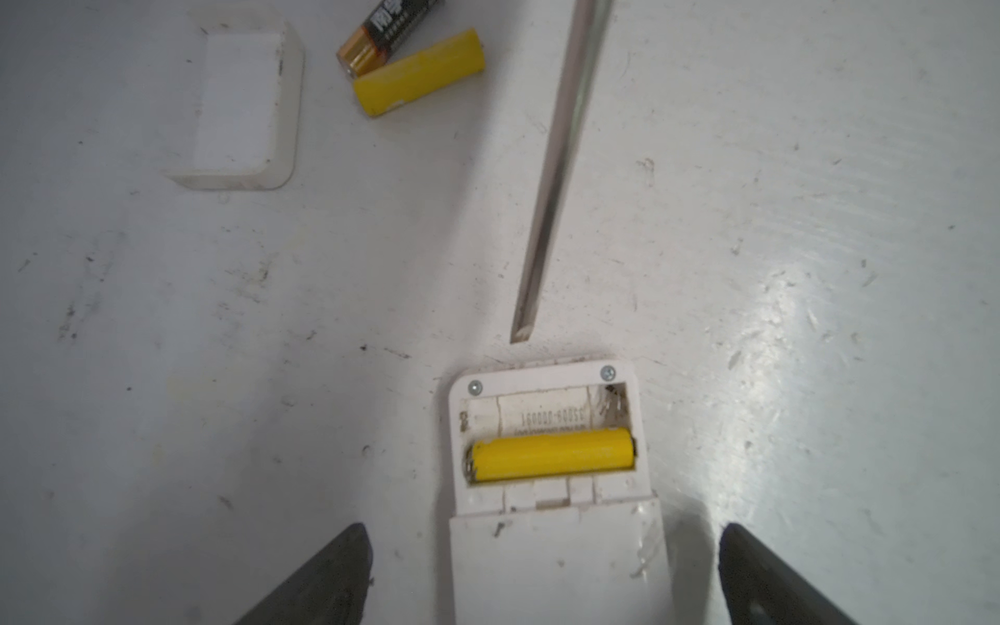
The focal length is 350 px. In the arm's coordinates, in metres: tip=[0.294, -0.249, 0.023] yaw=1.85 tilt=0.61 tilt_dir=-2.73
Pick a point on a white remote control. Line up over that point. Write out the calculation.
White remote control: pixel (553, 563)
Where the gripper would land: (531, 540)
Offset right in the image ≈ 0.006 m
Offset up in the image ≈ -0.005 m
Image right, in the arm's axes = (cos(yaw), sin(yaw)) = (cos(1.85), sin(1.85)) = (-0.276, 0.961)
Image up, in the arm's axes = (-sin(yaw), cos(yaw)) = (-0.961, -0.276)
Move = offset right * image right + offset up * image up = 0.006 * (-0.276, 0.961) + (-0.005) * (-0.961, -0.276) = (0.003, 0.007) m
Goal = tip + move = (0.294, -0.249) + (0.003, 0.007) = (0.297, -0.242) m
Distance to move = sqrt(0.003^2 + 0.007^2) = 0.008 m
Lined up already (within 0.02 m)? 0.008 < 0.02, so yes
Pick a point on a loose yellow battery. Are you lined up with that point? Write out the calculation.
Loose yellow battery: pixel (420, 74)
Where the gripper would land: (531, 540)
Offset right in the image ≈ -0.035 m
Offset up in the image ≈ 0.133 m
Image right, in the arm's axes = (cos(yaw), sin(yaw)) = (cos(1.85), sin(1.85)) = (-0.276, 0.961)
Image up, in the arm's axes = (-sin(yaw), cos(yaw)) = (-0.961, -0.276)
Move = offset right * image right + offset up * image up = -0.035 * (-0.276, 0.961) + 0.133 * (-0.961, -0.276) = (-0.118, -0.070) m
Goal = tip + move = (0.294, -0.249) + (-0.118, -0.070) = (0.176, -0.319) m
Distance to move = sqrt((-0.118)^2 + (-0.070)^2) = 0.137 m
Lined up (within 0.02 m)? 0.137 >= 0.02, so no
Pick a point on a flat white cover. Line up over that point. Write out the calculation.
Flat white cover: pixel (243, 108)
Where the gripper would land: (531, 540)
Offset right in the image ≈ -0.099 m
Offset up in the image ≈ 0.129 m
Image right, in the arm's axes = (cos(yaw), sin(yaw)) = (cos(1.85), sin(1.85)) = (-0.276, 0.961)
Image up, in the arm's axes = (-sin(yaw), cos(yaw)) = (-0.961, -0.276)
Move = offset right * image right + offset up * image up = -0.099 * (-0.276, 0.961) + 0.129 * (-0.961, -0.276) = (-0.097, -0.131) m
Goal = tip + move = (0.294, -0.249) + (-0.097, -0.131) = (0.197, -0.380) m
Distance to move = sqrt((-0.097)^2 + (-0.131)^2) = 0.163 m
Lined up already (within 0.02 m)? 0.163 >= 0.02, so no
